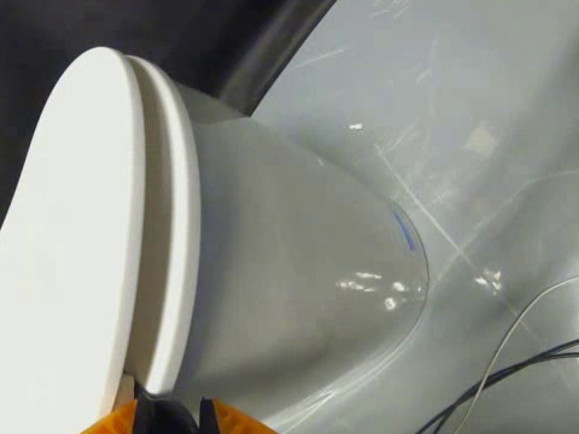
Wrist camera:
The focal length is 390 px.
Question: Find the distance between the glossy grey floor seen at <474, 197> and pixel <415, 72>. Report lengths in millimeters. Format: JSON
Answer: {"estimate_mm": 274}

Question: Give me the range from the camera to pixel <416, 84>. Report lengths in millimeters. Format: JSON
Answer: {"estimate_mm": 614}

Question: Depth comparison between pixel <362, 116> and the glossy grey floor seen at <474, 197>: which is farther? Format: JSON
Answer: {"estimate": "pixel <362, 116>"}

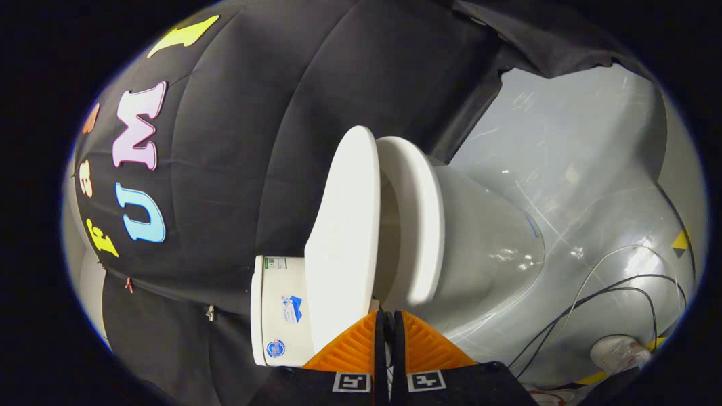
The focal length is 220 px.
Question: Find the distance between the tank seen at <278, 311> and pixel <207, 199>. Report lengths in millimeters. Format: JSON
Answer: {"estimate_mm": 508}

Question: Give me the range from the camera to pixel <234, 218>. Report lengths in millimeters. Format: JSON
Answer: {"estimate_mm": 740}

Question: Depth comparison between pixel <200, 210> and the tank seen at <278, 311>: which is farther? Format: JSON
Answer: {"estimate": "pixel <200, 210>"}

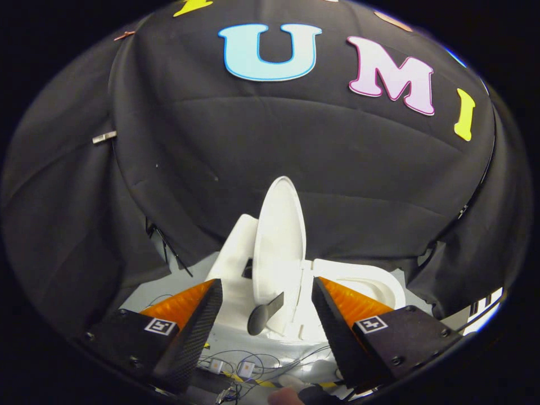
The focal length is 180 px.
Question: Find the distance between pixel <307, 229> and pixel <418, 216>. Report lengths in millimeters. Format: JSON
Answer: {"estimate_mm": 607}

Question: Give me the range from the camera to the small white toilet seen at <355, 281>. Report lengths in millimeters. Format: JSON
Answer: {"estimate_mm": 623}

Question: Depth comparison between the white tank seen at <236, 247> and pixel <161, 122>: which is farther? Format: JSON
Answer: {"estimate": "pixel <161, 122>"}

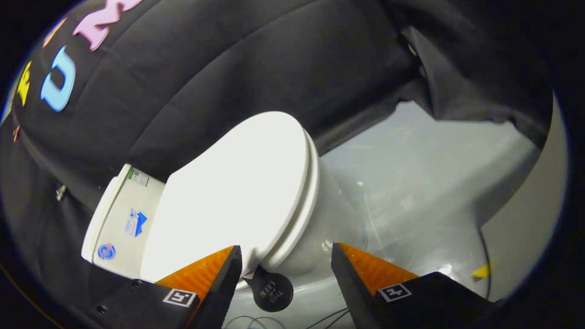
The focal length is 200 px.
Question: Find the distance between the pale grey floor seen at <412, 184> and the tank seen at <121, 225>. Report lengths in millimeters. Format: JSON
Answer: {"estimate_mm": 906}

Question: Give me the range from the camera to pixel <259, 47>. Report lengths in millimeters. Format: JSON
Answer: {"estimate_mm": 510}

Question: Depth comparison between the pale grey floor seen at <412, 184> and the tank seen at <121, 225>: which is farther? Format: JSON
Answer: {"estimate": "pale grey floor"}

